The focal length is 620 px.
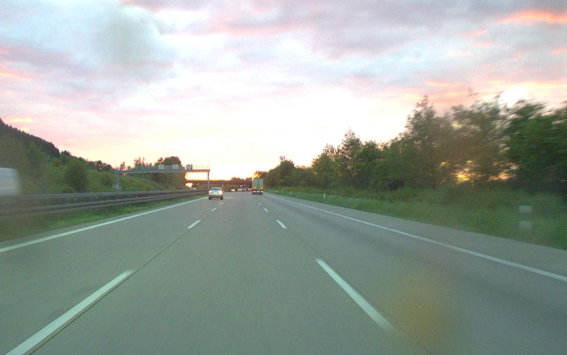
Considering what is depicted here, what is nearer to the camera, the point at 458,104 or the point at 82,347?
the point at 82,347

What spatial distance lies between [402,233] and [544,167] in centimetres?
1627

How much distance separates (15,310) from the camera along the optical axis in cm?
751

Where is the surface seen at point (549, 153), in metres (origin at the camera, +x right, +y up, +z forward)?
(14.36, 1.24, 33.87)

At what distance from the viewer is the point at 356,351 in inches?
230

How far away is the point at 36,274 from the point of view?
10.7 metres

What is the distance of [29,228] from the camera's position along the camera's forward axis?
20.1m

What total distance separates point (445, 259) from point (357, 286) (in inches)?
181

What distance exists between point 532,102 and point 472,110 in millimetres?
5904

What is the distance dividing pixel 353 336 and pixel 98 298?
3822 millimetres

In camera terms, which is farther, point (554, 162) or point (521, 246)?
point (554, 162)

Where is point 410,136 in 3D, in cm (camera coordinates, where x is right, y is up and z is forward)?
(1163, 362, 5708)

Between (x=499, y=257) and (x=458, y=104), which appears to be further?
(x=458, y=104)

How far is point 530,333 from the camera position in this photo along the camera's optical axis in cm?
671

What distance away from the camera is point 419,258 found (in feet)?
45.7

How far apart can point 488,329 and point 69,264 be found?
8.28m

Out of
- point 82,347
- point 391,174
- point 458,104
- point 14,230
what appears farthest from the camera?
point 391,174

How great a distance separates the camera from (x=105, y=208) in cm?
3375

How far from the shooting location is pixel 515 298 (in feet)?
29.3

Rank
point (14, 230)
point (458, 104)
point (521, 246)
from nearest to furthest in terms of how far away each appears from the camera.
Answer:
1. point (521, 246)
2. point (14, 230)
3. point (458, 104)

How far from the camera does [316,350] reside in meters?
5.88

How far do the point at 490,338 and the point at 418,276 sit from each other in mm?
4556

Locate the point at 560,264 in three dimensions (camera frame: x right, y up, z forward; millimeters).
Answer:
(5717, -1716, 12915)
